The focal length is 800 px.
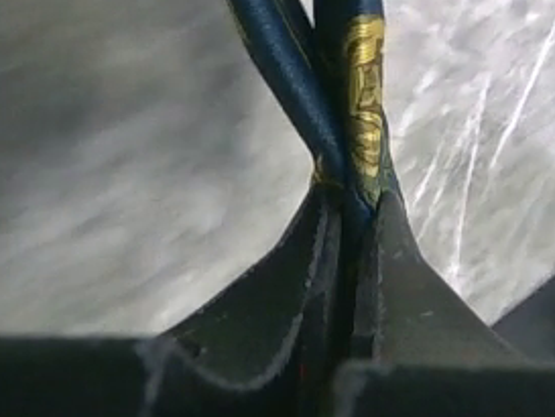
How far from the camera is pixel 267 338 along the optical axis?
3.24 inches

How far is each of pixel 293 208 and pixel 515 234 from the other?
180mm

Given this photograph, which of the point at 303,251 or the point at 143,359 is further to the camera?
the point at 303,251

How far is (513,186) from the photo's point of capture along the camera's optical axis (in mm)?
349

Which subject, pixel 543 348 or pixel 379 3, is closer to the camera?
pixel 379 3

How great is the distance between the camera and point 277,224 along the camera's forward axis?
0.233 metres

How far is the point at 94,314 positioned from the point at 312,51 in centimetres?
9.4

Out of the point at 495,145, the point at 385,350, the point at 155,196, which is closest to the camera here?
the point at 385,350

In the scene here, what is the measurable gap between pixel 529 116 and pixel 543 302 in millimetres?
159

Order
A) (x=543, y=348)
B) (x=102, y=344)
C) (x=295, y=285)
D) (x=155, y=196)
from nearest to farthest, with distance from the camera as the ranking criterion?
(x=102, y=344) → (x=295, y=285) → (x=155, y=196) → (x=543, y=348)

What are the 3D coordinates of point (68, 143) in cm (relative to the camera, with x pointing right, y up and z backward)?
(-4.2, 1.4, -16.8)

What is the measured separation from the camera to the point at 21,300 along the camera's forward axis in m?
0.180

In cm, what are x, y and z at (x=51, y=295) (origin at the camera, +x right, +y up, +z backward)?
(-4.8, -1.8, -18.5)

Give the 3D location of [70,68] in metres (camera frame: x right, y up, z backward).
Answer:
(-0.040, 0.028, -0.160)

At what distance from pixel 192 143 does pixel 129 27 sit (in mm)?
37

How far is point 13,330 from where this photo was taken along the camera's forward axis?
0.182 m

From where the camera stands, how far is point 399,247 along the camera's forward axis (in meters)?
0.111

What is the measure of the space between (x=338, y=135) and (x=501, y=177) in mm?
221

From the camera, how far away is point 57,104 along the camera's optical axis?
6.40 inches

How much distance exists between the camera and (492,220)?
350 mm

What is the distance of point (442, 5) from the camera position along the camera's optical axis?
24.3cm

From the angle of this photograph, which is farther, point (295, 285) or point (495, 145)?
point (495, 145)

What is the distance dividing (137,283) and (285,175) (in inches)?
1.97
